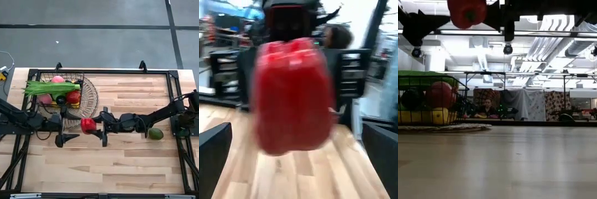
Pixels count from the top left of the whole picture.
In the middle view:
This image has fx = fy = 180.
### Is 1 centimetre more than the distance from the fingertips to the pepper @ [294, 94]? (Y/N)
N

